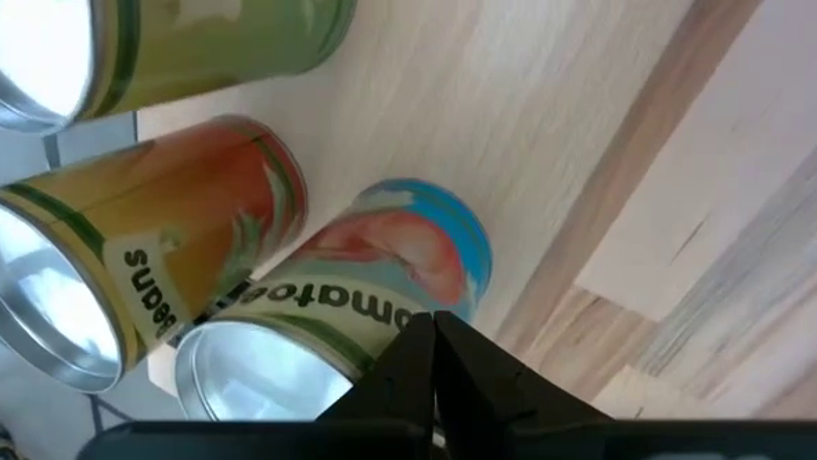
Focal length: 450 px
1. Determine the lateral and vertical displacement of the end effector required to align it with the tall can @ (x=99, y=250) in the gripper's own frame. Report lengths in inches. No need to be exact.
3 in left, then 1 in up
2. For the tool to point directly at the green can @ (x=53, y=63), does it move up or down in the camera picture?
Up
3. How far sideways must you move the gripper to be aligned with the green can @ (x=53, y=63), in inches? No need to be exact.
3 in left
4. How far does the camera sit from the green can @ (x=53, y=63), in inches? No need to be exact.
Around 4 in
